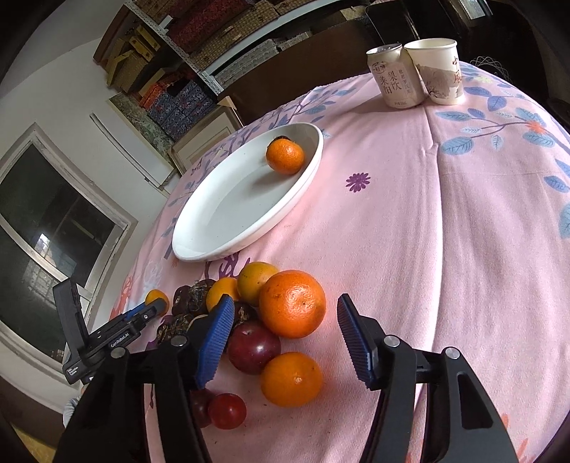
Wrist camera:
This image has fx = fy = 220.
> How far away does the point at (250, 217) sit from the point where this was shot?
26.1 cm
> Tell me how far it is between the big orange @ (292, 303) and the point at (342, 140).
22.8 cm
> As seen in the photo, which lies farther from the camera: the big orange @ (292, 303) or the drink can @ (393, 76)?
The drink can
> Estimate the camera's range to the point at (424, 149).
17.2 cm
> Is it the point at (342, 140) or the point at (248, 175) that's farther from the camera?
The point at (248, 175)
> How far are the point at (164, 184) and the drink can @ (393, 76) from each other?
157.6 cm
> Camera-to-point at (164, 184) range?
137.9 cm
